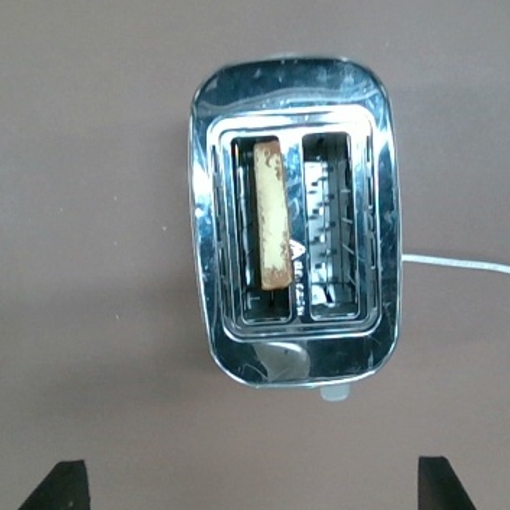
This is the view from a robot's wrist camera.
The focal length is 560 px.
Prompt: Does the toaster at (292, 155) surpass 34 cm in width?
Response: No

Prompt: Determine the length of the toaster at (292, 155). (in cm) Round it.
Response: 25 cm

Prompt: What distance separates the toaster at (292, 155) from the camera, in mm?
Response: 411 mm

